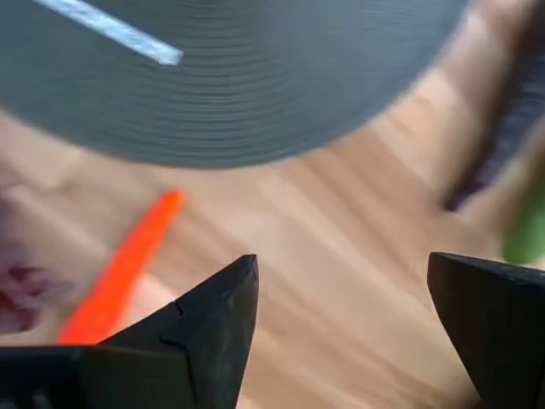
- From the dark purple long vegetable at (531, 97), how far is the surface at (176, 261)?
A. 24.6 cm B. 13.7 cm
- A. 24.6 cm
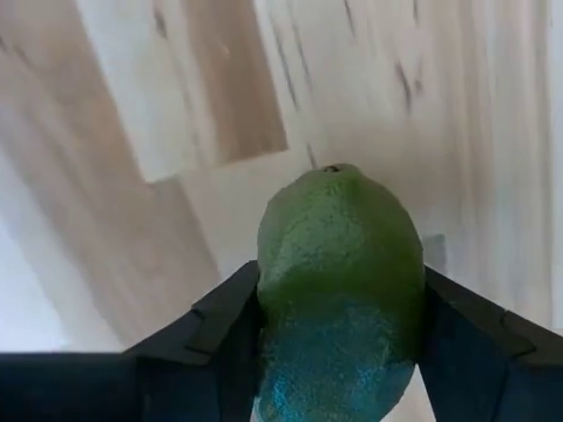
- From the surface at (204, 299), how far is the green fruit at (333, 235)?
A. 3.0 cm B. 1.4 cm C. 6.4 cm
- A. 3.0 cm
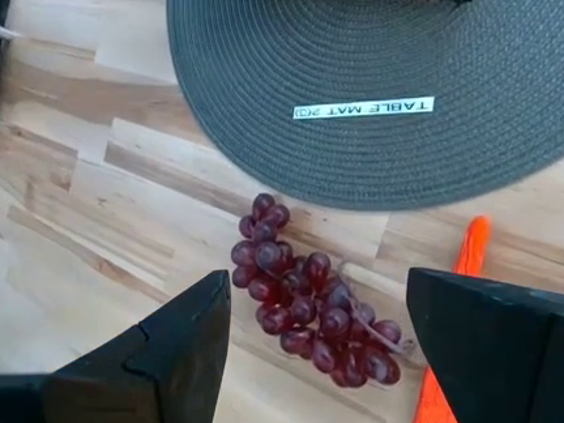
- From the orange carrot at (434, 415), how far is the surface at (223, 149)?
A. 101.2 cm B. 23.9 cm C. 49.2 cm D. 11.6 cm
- B. 23.9 cm
